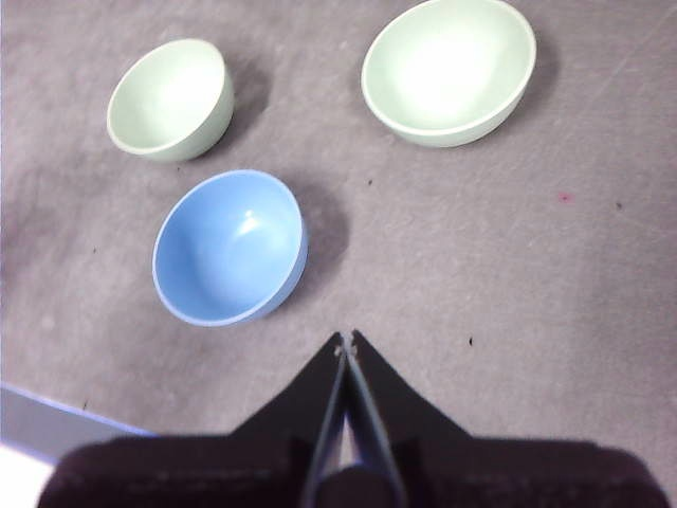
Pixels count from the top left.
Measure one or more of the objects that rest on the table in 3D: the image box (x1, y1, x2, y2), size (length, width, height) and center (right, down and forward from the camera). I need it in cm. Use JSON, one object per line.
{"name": "blue bowl", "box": [152, 169, 308, 326], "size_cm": [13.8, 13.1, 5.1], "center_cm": [-8.5, 0.0, 41.7]}

